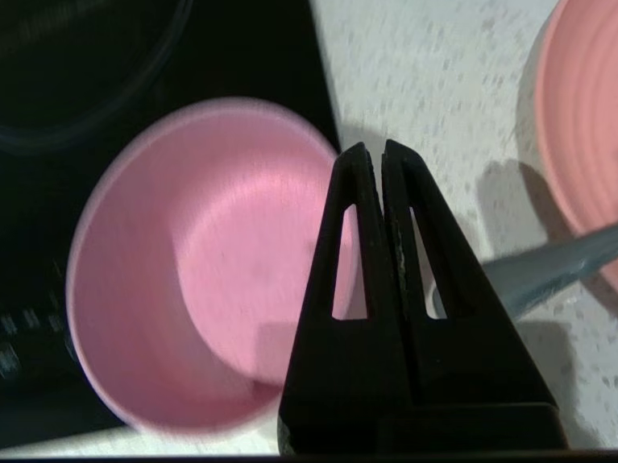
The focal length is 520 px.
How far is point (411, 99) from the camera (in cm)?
23.1
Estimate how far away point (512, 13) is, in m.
0.227
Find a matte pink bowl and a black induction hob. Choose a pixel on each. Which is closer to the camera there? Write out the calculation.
Matte pink bowl: pixel (200, 221), depth ≈ 23.5 cm
Black induction hob: pixel (118, 4), depth ≈ 32.2 cm
Comparison: 23.5 < 32.2
Closer to the camera: matte pink bowl
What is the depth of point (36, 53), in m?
0.336
